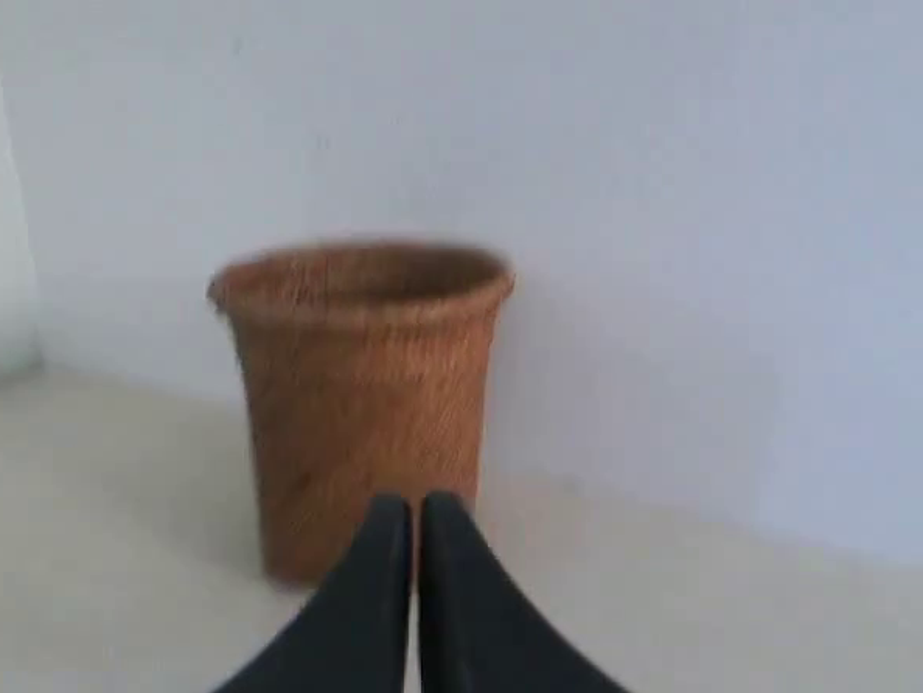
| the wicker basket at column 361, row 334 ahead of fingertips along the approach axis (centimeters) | 40.5 |
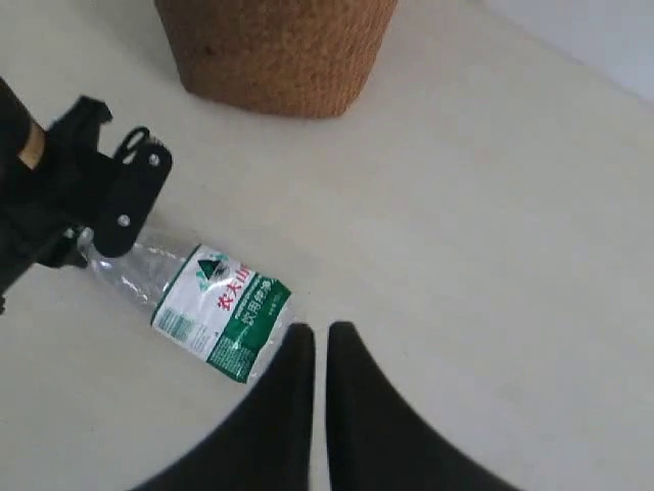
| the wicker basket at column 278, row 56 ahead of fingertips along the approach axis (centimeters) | 29.7 |
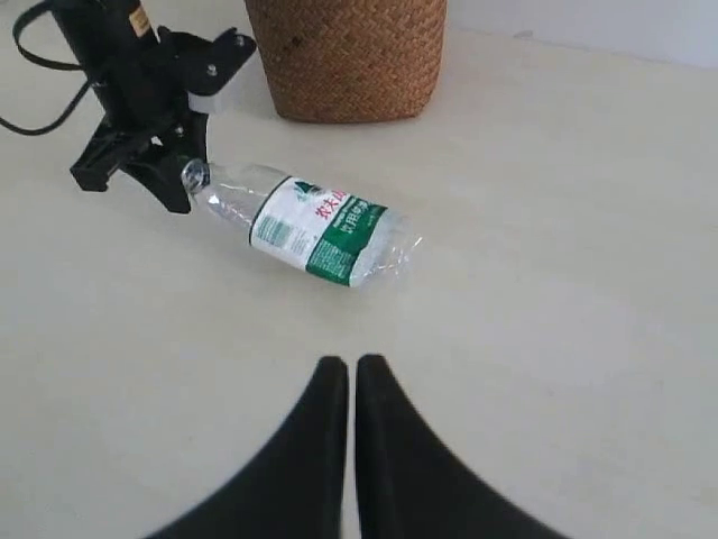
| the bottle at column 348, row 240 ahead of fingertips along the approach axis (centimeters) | 29.4 |
